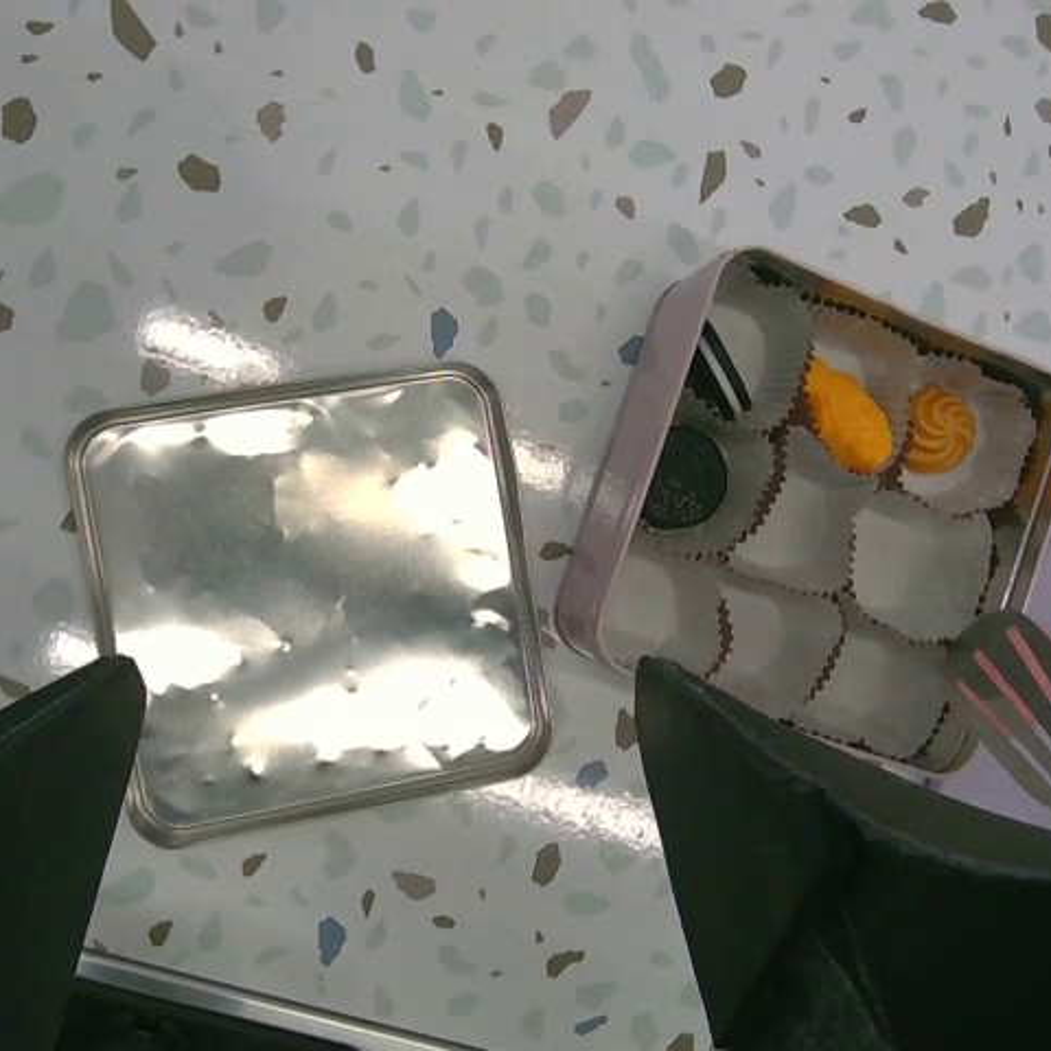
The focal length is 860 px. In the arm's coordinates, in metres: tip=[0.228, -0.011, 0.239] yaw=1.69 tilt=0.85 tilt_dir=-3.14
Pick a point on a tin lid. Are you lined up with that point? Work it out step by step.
Tin lid: at (303, 548)
Going straight down, the gripper lands at: (341, 589)
Error right in the image ≈ -0.016 m
Error up in the image ≈ 0.018 m
Image right, in the arm's axes = (cos(yaw), sin(yaw)) = (cos(1.69), sin(1.69)) = (-0.119, 0.993)
Image up, in the arm's axes = (-sin(yaw), cos(yaw)) = (-0.993, -0.119)
Move = error right * image right + error up * image up = -0.016 * (-0.119, 0.993) + 0.018 * (-0.993, -0.119) = (-0.016, -0.018) m
Goal = tip + move = (0.228, -0.011) + (-0.016, -0.018) = (0.212, -0.029) m
Length of the move = sqrt((-0.016)^2 + (-0.018)^2) = 0.024 m
Lined up (within 0.02 m)? 0.024 >= 0.02, so no
